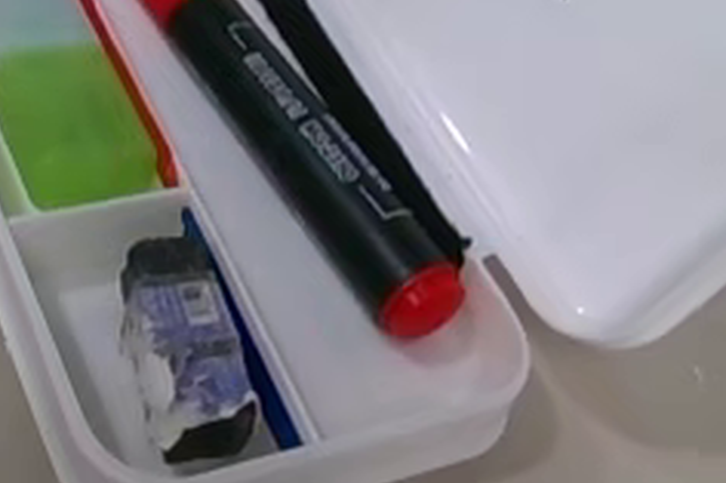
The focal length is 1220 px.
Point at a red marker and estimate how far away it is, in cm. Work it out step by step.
Pixel: (343, 198)
Opposite edges: (253, 152), (318, 101)
Apparent size = √((318 - 253)² + (152 - 101)²) = 83 px
True size ≈ 1.7 cm
Depth = focal length × true size / apparent size = 1220 × 1.7 / 83 = 25.0 cm
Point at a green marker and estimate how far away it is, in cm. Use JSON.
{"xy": [75, 136], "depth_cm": 23.4}
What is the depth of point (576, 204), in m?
0.23
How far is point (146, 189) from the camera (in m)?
0.23
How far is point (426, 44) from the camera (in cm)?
25.7
